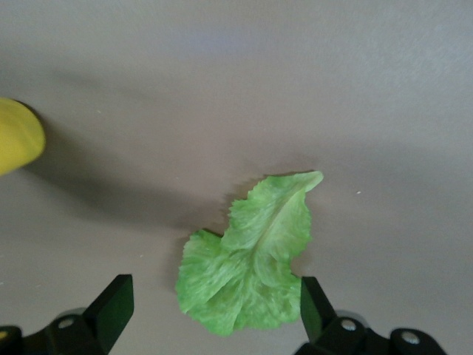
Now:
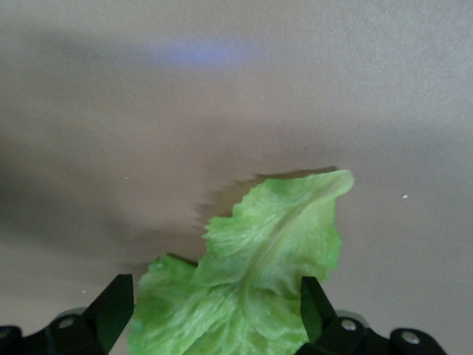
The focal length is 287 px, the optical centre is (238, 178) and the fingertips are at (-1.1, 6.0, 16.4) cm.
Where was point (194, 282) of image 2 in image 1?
[220, 246]
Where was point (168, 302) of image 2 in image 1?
[203, 259]
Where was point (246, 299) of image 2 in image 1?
[255, 261]
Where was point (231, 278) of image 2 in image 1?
[245, 245]
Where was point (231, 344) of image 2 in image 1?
[245, 294]
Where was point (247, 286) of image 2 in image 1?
[256, 252]
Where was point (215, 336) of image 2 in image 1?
[233, 289]
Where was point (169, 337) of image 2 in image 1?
[203, 283]
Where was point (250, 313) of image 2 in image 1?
[258, 272]
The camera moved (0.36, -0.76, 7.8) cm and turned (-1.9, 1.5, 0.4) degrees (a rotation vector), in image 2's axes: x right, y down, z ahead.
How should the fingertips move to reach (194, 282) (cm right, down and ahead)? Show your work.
Same point in image 1: (220, 246)
Lens distortion: small
Corrected for the turn = (220, 246) rotated by (1.9, -1.5, -0.4) degrees = (213, 236)
Parallax in y = 236 - 282 = -46 px
Pixels from centre = 236 - 178 = 58 px
Depth = (focal length * move down - pixels from centre * move ahead) / parallax = (287 * (-0.76) - 58 * 7.8) / (-46) = (-218.12 - 452.4) / (-46) = -670.52 / (-46) = 14.6 cm
Right of the camera = (x - centre x) * depth / focal length = (194 - 238) * 14.6 / 287 = -2.2 cm
Down from the camera = (y - centre y) * depth / focal length = (282 - 178) * 14.6 / 287 = 5.3 cm
From the fingertips = (right, down, depth) - fingertips = (-2.2, 5.3, 14.6) - (-1.1, 6.0, 16.4) = (-1.1, -0.7, -1.8) cm
Between the fingers? yes
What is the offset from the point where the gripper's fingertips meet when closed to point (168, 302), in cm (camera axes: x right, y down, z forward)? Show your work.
Same point in image 1: (203, 259)
Lens distortion: small
Corrected for the turn = (203, 259) rotated by (1.9, -1.5, -0.4) degrees = (196, 249)
Parallax in y = 249 - 302 = -53 px
Pixels from centre = 249 - 178 = 71 px
Depth = (focal length * move down - pixels from centre * move ahead) / parallax = (287 * (-0.76) - 71 * 7.8) / (-53) = (-218.12 - 553.8) / (-53) = -771.92 / (-53) = 14.6 cm
Right of the camera = (x - centre x) * depth / focal length = (168 - 238) * 14.6 / 287 = -3.6 cm
Down from the camera = (y - centre y) * depth / focal length = (302 - 178) * 14.6 / 287 = 6.3 cm
From the fingertips = (right, down, depth) - fingertips = (-3.6, 6.3, 14.6) - (-1.1, 6.0, 16.4) = (-2.5, 0.3, -1.8) cm
Between the fingers? maybe
